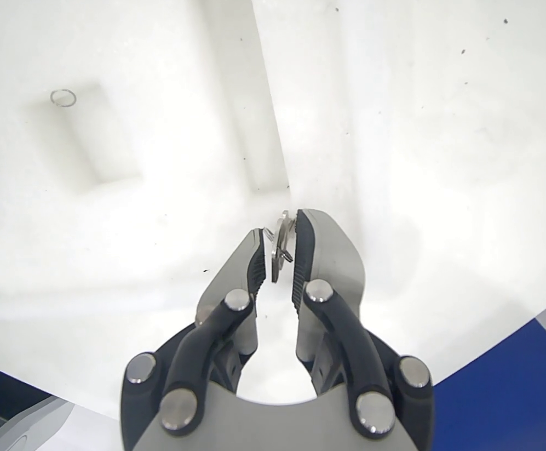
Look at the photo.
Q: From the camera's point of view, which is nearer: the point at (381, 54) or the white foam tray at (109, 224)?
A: The point at (381, 54).
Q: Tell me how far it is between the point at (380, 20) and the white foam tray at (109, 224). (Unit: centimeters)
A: 20.9 cm.
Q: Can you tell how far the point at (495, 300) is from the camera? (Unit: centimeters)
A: 19.0 cm.
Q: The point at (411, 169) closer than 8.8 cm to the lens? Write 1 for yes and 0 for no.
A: 0
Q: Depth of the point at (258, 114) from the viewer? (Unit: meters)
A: 0.146 m.
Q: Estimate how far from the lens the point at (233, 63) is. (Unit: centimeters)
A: 13.3 cm.
